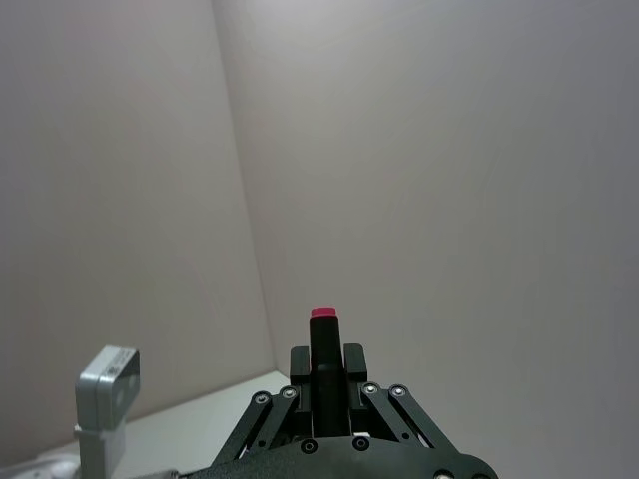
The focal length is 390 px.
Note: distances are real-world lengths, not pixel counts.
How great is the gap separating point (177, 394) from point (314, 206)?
1.728 feet

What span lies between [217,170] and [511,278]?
0.665 m

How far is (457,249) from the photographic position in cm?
41.6

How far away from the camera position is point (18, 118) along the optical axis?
67.9cm

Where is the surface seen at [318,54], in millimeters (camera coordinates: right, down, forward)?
(2, -266, 560)

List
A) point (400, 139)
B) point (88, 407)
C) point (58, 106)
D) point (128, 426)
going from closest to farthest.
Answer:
point (88, 407), point (400, 139), point (58, 106), point (128, 426)

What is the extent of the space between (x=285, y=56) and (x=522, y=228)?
1.548ft

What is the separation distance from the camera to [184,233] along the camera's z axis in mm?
835

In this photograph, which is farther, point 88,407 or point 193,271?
point 193,271

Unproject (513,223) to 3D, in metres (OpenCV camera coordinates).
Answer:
(0.177, -0.015, 0.352)

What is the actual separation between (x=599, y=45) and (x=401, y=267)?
300mm

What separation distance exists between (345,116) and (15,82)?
1.932 ft

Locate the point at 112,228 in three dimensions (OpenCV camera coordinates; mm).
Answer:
(-400, -23, 766)

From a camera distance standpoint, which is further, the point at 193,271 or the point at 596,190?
the point at 193,271

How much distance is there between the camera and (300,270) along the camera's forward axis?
752mm

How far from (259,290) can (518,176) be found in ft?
2.258

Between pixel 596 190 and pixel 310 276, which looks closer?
pixel 596 190

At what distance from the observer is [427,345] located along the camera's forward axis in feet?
1.597

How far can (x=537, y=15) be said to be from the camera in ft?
0.976

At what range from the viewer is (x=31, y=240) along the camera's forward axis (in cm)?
69.8

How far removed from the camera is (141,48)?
0.773 m

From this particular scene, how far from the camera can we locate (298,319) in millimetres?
807

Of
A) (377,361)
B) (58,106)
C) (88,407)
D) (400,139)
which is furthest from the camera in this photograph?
(58,106)
